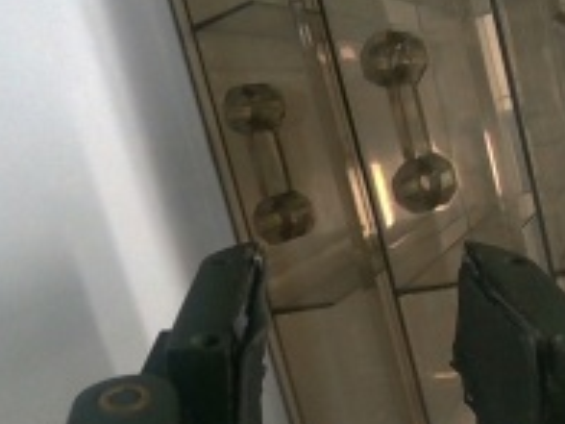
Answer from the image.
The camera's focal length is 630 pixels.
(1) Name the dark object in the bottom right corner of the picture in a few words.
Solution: A gripper finger
(2) Say which is more distant from the camera: the point at 353,411 or the point at 82,301.
Solution: point at 353,411
(3) Using depth, how far is the point at 289,21 from the bar handle at 410,119, in centimetres? Round it. Digits only.
Solution: 3
(4) Checking: how far is the point at 520,142 from my camera right now, in centimetres? Round it. Digits only.
Solution: 12
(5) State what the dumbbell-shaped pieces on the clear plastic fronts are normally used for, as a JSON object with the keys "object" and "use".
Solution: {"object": "handle", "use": "gripping to pull something open or closed"}
(6) How far away from the viewer does the bar handle at 410,119 sit, in centimetres? Round it. Digits only.
Solution: 13
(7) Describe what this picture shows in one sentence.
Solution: Two dark gripper fingers reach toward a set of clear, brownish-looking plastic compartments or drawers with two dumbbell-shaped handles, next to a plain pale surface on the left.
